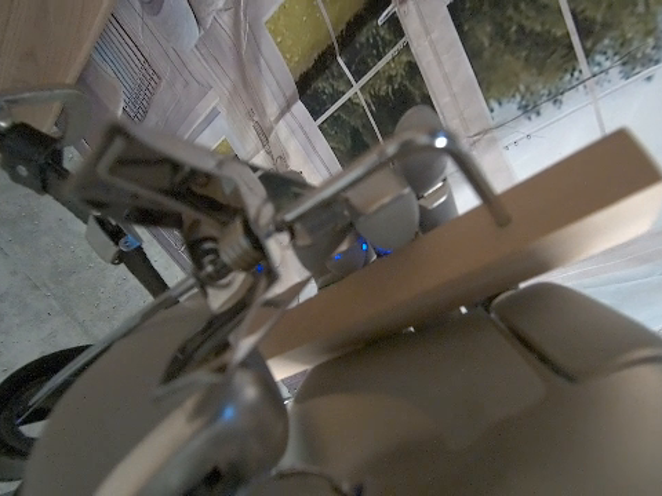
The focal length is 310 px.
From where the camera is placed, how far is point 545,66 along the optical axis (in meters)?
0.247

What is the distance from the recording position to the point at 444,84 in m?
0.295

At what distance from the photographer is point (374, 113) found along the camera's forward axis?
0.356 m

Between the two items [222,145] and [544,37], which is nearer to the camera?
[544,37]

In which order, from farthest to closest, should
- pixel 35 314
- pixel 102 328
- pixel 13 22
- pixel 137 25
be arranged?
pixel 102 328
pixel 35 314
pixel 137 25
pixel 13 22

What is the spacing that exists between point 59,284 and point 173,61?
52.1 cm

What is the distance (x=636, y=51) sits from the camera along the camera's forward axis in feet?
0.709

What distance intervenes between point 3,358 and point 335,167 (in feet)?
2.324

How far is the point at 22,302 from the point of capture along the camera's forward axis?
26.15 inches

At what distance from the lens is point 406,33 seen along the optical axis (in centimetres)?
30.0

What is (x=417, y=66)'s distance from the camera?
304mm

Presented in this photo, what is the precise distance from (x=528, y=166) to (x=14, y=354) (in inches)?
35.58

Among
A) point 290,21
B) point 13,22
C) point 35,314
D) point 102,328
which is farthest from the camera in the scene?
point 102,328

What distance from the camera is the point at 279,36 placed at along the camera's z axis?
1.292 ft

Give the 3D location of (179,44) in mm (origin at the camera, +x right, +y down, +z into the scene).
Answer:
(-223, -279, 487)

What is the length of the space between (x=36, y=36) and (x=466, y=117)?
0.575 metres

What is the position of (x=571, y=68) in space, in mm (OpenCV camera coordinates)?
(197, -135, 238)

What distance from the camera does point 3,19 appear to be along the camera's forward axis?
0.414 meters

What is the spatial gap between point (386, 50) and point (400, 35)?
0.020m

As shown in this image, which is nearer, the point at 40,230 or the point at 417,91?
the point at 417,91

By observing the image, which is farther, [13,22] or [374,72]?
[13,22]

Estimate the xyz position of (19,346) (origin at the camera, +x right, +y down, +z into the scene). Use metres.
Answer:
(-0.597, 0.177, 0.643)

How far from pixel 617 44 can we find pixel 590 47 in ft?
0.054
